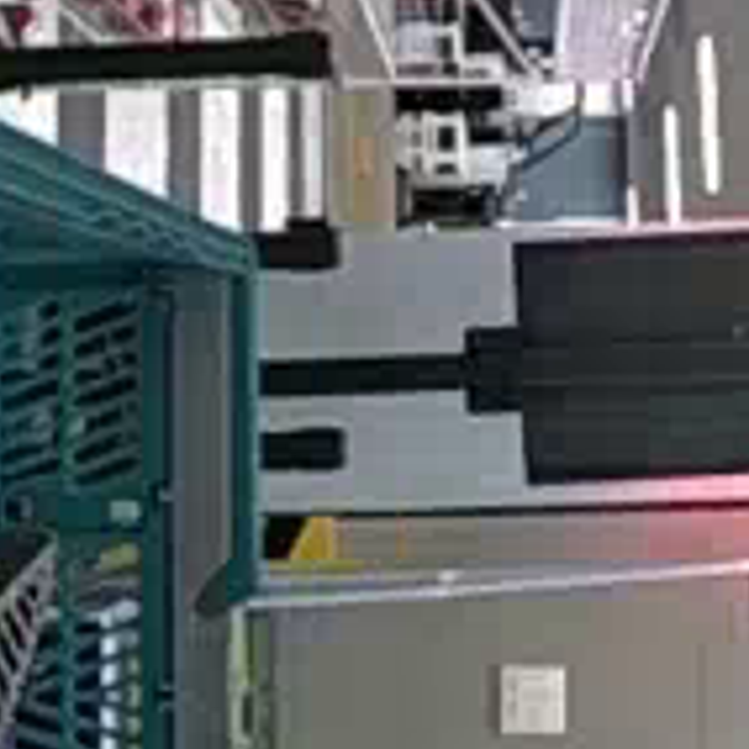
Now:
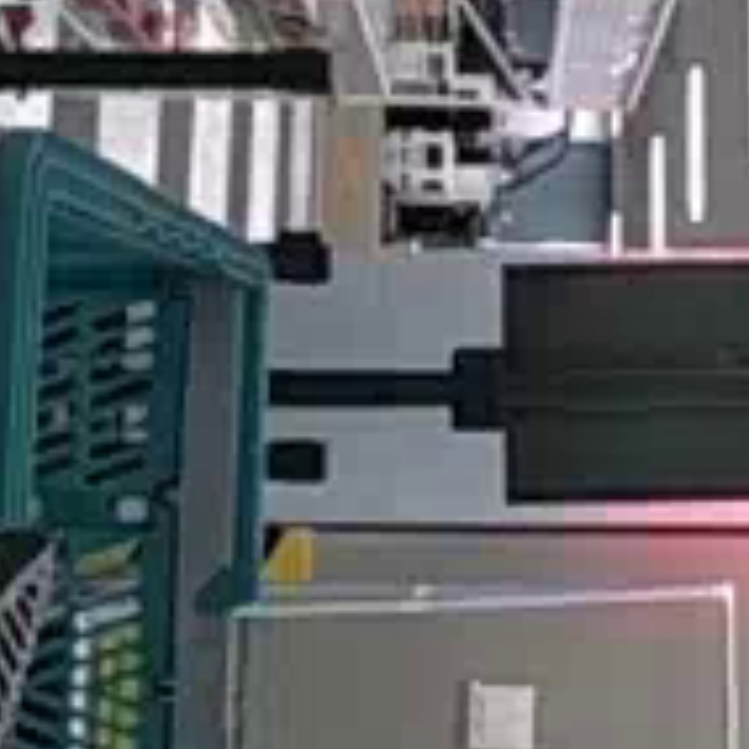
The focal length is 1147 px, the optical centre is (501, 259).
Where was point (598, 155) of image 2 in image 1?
[612, 130]
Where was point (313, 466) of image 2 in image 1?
[332, 454]
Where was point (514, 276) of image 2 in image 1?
[523, 254]
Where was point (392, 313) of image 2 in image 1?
[403, 297]
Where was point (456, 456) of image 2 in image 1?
[474, 439]
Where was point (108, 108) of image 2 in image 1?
[114, 104]
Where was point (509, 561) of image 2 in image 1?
[533, 543]
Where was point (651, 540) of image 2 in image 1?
[677, 516]
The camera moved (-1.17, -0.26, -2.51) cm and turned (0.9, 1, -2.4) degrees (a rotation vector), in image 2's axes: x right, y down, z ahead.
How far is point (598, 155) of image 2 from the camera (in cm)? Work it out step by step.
In image 1: (612, 130)
Lens distortion: small
Without the rotation = (612, 130) rotated by (-0.9, -1, 2.4) degrees = (597, 153)
Parallax in y = 153 − 155 = -2 px, too small to triangulate
Depth ≈ 586.9 cm
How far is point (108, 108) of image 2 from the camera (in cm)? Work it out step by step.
In image 1: (114, 104)
Lens distortion: small
Without the rotation = (114, 104) rotated by (-0.9, -1, 2.4) degrees = (99, 105)
Parallax in x = 99 − 108 = -9 px, too small to triangulate
Depth ≈ 318.1 cm
